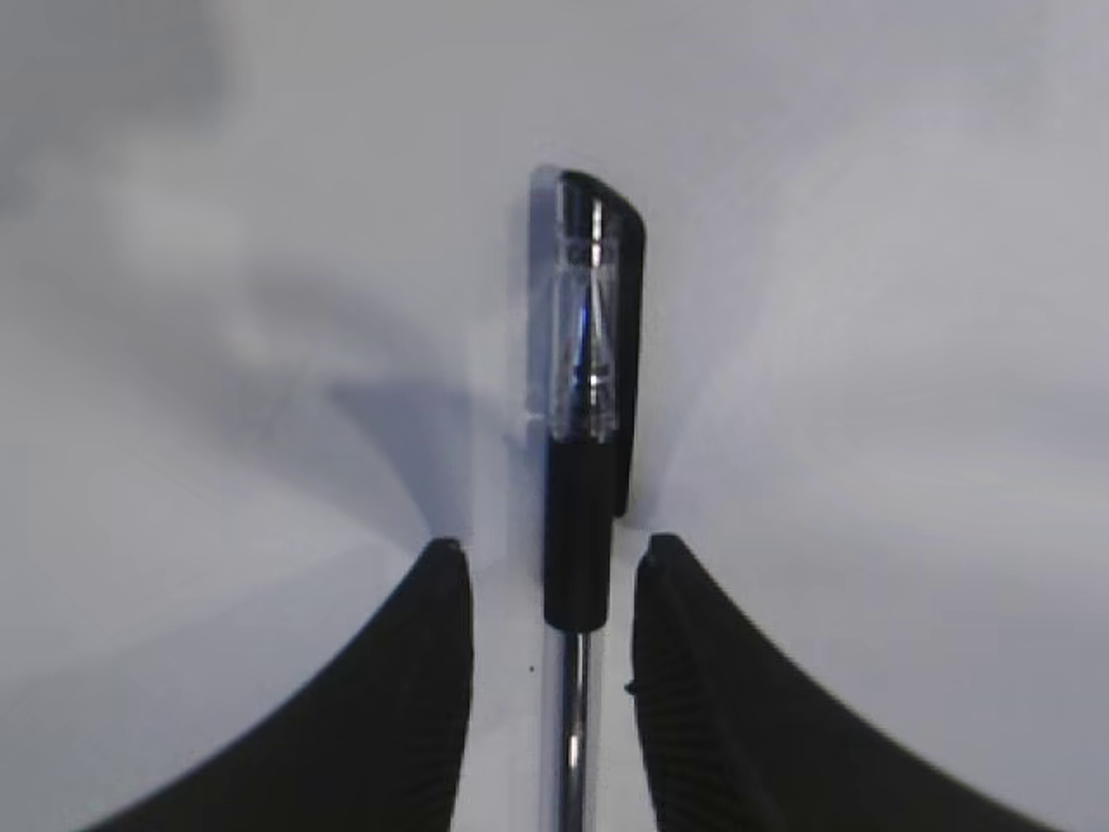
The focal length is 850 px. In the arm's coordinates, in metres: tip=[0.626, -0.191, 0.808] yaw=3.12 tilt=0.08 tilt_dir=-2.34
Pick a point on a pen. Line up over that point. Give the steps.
Pen: pixel (586, 347)
Where the gripper would land: (546, 535)
Error right in the image ≈ 0.005 m
Error up in the image ≈ 0.028 m
Image right, in the arm's axes = (cos(yaw), sin(yaw)) = (cos(3.12), sin(3.12)) = (-1.000, 0.022)
Image up, in the arm's axes = (-sin(yaw), cos(yaw)) = (-0.022, -1.000)
Move = error right × image right + error up × image up = 0.005 × (-1.000, 0.022) + 0.028 × (-0.022, -1.000) = (-0.006, -0.028) m
New position = tip + move = (0.626, -0.191) + (-0.006, -0.028) = (0.620, -0.219) m
Length of the move = √((-0.006)² + (-0.028)²) = 0.029 m
Lined up to begin with (within 0.02 m)? 0.029 ≥ 0.02, so no
